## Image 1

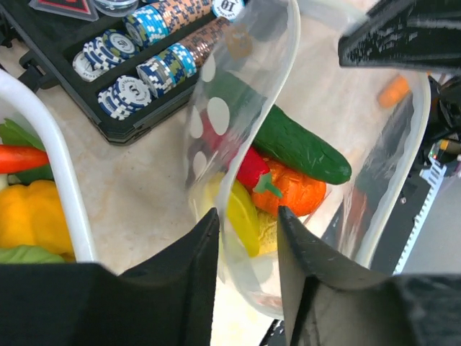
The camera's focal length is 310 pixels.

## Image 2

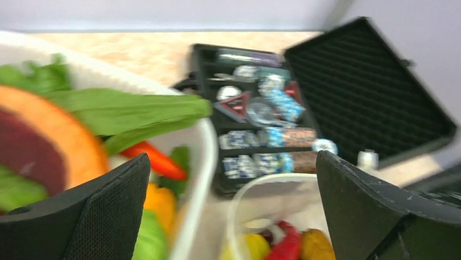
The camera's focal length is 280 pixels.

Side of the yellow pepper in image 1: left.
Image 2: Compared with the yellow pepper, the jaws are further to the right in the image.
